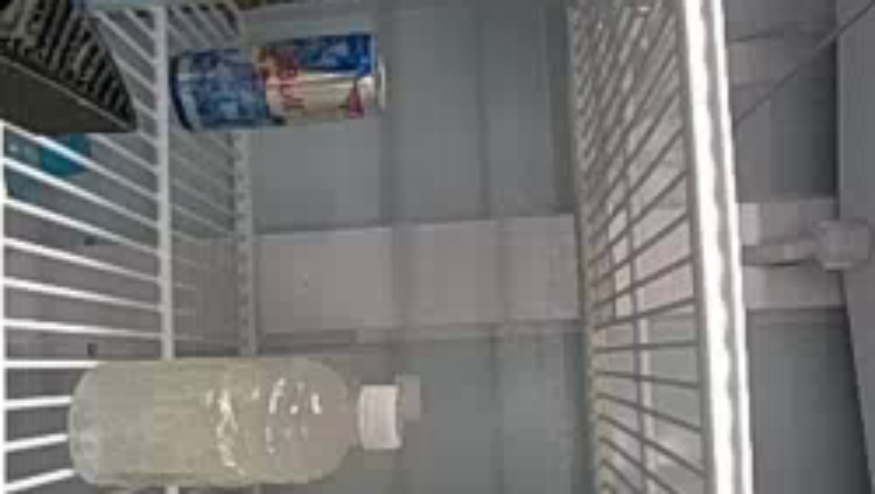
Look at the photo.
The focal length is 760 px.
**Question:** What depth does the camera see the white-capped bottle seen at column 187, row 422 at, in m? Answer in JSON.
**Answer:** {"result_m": 0.337}

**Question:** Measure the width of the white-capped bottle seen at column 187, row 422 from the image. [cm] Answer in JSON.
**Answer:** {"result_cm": 5.7}

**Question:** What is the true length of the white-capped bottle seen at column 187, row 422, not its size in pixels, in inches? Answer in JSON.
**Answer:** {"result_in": 5.8}

